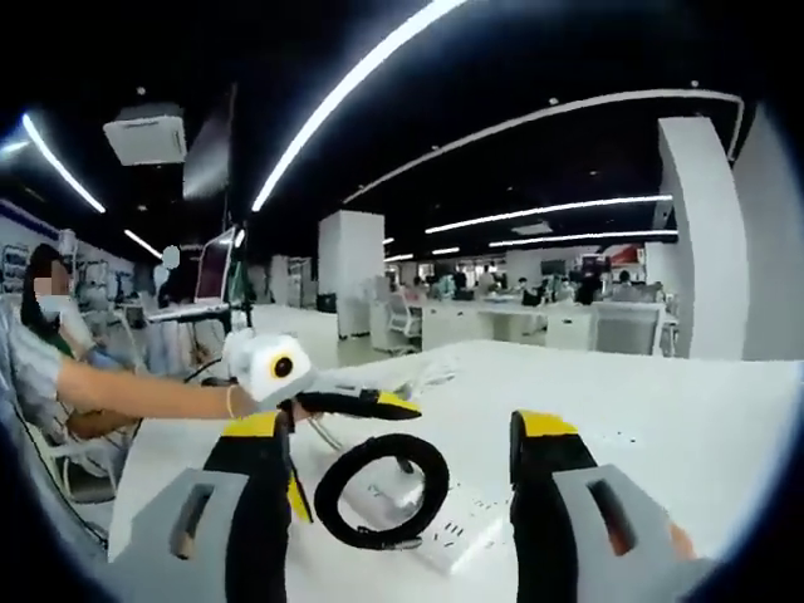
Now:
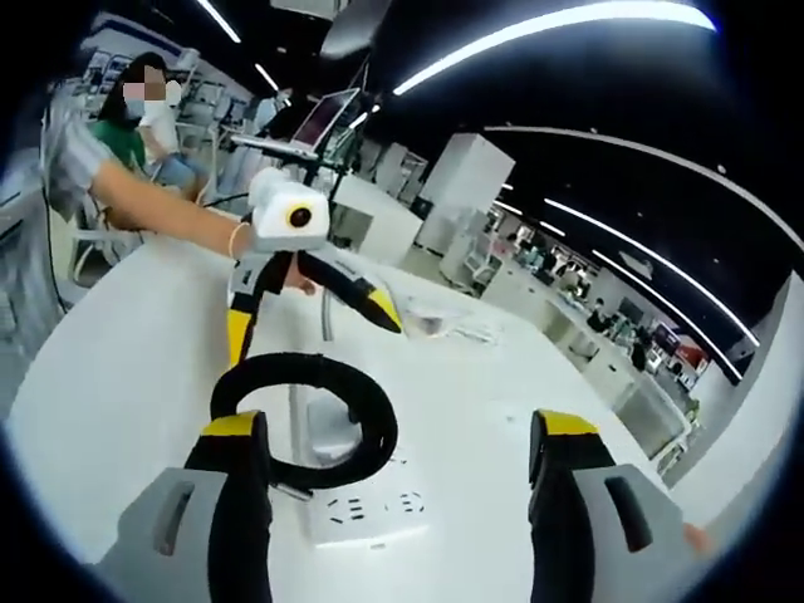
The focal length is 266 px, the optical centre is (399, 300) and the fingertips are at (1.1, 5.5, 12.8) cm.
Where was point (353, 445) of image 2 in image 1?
[421, 484]
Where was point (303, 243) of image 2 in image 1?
[297, 386]
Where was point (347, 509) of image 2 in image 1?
[449, 533]
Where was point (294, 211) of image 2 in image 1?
[276, 364]
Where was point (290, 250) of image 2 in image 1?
[289, 397]
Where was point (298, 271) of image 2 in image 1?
[303, 410]
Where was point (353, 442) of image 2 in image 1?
[420, 482]
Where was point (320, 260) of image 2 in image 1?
[321, 393]
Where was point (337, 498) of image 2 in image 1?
[436, 531]
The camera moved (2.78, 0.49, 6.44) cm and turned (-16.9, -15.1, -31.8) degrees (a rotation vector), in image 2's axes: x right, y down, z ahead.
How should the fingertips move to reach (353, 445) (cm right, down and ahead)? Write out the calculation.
Match in image 1: (421, 484)
Lens distortion: too large to triangulate
Estimated depth ~ 13.3 cm
Right of the camera ~ -2.6 cm
Down from the camera ~ 8.2 cm
Offset = (right, down, depth) - fingertips = (-2.6, 8.2, 13.3) - (1.1, 5.5, 12.8) = (-3.7, 2.7, 0.5) cm
Between the fingers? no
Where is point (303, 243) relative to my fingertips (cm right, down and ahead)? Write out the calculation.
Match in image 1: (297, 386)
Lens distortion: too large to triangulate
Estimated depth ~ 25.9 cm
Right of the camera ~ -10.0 cm
Down from the camera ~ -6.0 cm
Offset = (right, down, depth) - fingertips = (-10.0, -6.0, 25.9) - (1.1, 5.5, 12.8) = (-11.1, -11.5, 13.1) cm
Between the fingers? no
